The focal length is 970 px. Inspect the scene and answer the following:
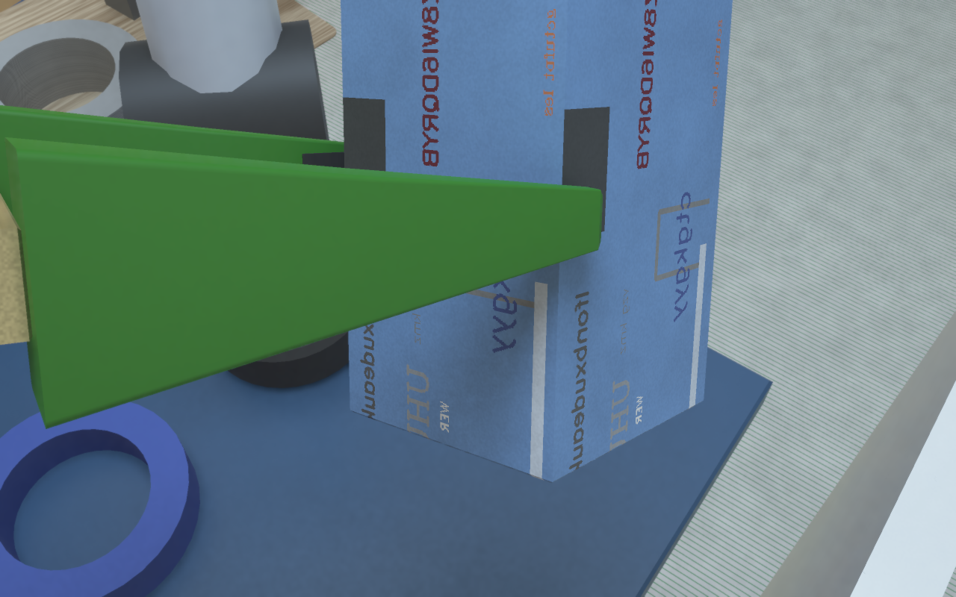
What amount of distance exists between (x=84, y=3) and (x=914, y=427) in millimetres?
677

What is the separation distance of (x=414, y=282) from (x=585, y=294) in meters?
0.05

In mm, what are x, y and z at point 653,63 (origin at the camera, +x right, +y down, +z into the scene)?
(40, -53, 217)

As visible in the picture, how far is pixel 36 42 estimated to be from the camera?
65.0cm

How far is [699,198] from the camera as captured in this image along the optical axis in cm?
24.4

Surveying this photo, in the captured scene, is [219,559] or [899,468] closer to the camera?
[899,468]

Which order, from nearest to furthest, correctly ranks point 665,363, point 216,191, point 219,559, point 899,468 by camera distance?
point 216,191
point 665,363
point 899,468
point 219,559

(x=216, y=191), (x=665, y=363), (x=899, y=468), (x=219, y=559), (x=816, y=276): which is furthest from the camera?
(x=816, y=276)

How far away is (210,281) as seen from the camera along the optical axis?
0.483 feet

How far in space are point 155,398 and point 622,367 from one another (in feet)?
1.26

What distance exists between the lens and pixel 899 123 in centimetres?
199.0

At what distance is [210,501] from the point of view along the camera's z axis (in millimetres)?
507

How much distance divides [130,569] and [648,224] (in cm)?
34.4

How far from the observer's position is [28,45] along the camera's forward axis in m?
0.65

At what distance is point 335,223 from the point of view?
15.8cm

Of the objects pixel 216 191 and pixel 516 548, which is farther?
pixel 516 548

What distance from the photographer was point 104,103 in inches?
24.20

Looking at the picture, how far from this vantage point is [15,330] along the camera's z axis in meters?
0.14

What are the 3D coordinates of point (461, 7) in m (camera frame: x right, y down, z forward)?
(-0.004, -0.062, 0.207)

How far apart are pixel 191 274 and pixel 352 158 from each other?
0.10 m

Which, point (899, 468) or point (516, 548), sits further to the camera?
point (516, 548)

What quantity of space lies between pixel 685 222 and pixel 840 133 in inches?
74.45

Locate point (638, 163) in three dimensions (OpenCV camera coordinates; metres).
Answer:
(0.037, -0.031, 0.219)
